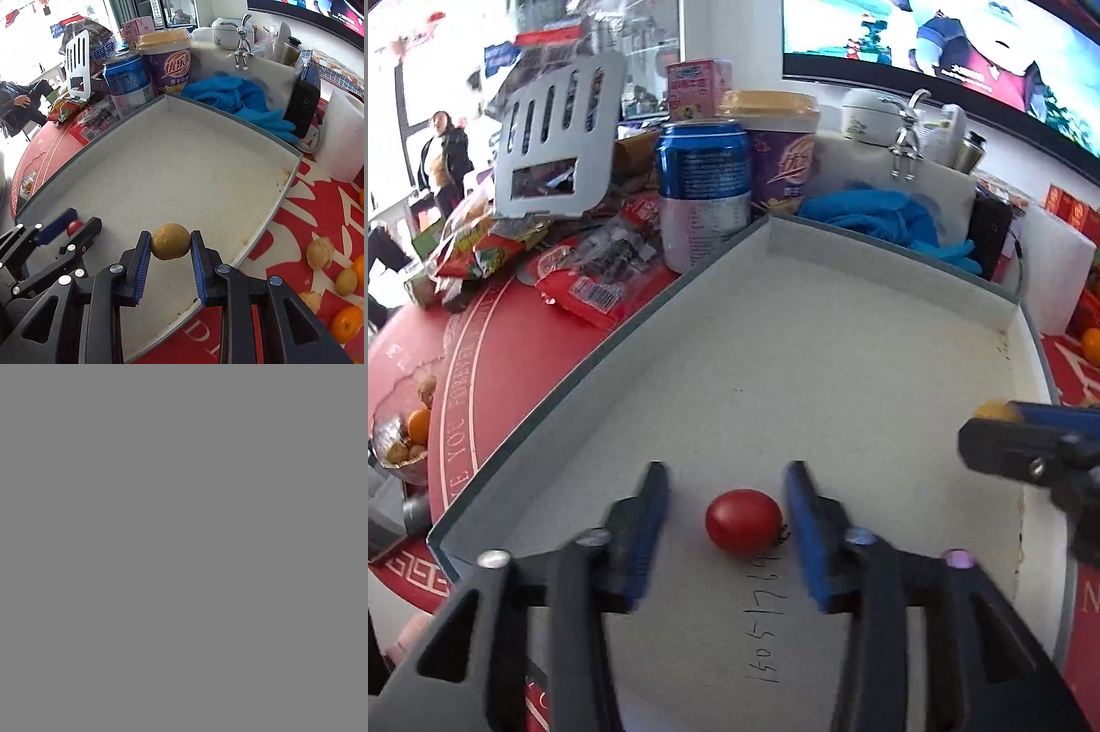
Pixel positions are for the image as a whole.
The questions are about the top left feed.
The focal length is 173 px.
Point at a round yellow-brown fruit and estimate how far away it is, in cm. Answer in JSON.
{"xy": [171, 245], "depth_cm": 10.2}
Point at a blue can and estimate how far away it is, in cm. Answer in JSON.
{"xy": [128, 84], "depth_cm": 18.9}
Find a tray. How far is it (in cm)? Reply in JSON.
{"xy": [183, 168], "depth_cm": 18.8}
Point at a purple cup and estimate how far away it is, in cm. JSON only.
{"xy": [169, 67], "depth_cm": 19.1}
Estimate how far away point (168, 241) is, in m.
0.102
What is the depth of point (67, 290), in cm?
5.5
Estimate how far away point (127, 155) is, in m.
0.213
